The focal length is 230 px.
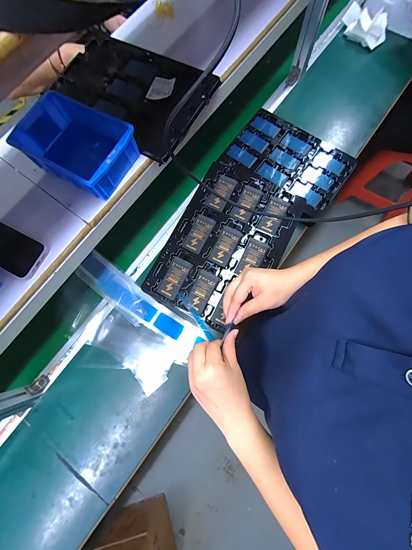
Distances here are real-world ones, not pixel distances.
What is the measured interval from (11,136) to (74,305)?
15.33 inches

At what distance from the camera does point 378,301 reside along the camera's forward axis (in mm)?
184

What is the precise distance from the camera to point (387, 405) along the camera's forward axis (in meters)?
0.16

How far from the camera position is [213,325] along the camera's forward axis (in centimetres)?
43.7

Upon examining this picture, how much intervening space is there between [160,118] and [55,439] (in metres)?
0.76

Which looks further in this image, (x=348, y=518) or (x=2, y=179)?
(x=2, y=179)

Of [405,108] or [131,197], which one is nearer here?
[131,197]

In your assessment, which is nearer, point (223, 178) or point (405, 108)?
point (223, 178)

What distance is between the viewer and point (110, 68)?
49.2 cm

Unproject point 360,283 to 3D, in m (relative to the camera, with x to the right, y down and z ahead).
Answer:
(0.138, 0.008, 0.202)

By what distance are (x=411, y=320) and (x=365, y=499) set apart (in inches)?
4.91

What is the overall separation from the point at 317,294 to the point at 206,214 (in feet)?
1.02

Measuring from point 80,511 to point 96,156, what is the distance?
2.492ft

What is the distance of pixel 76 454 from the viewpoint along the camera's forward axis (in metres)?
0.53

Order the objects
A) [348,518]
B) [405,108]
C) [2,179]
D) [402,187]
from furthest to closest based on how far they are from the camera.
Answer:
[402,187] → [405,108] → [2,179] → [348,518]

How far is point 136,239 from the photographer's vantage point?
660 mm

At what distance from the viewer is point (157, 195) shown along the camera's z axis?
2.063 feet

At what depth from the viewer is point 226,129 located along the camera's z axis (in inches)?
28.79

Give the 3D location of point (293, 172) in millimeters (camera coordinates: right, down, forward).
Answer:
(239, -280, 621)

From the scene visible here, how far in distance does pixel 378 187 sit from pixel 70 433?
5.920 feet

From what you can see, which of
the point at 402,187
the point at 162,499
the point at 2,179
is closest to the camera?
the point at 2,179

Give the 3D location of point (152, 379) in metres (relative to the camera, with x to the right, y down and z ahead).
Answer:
(-0.132, 0.260, 0.564)

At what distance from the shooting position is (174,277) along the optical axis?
18.05 inches
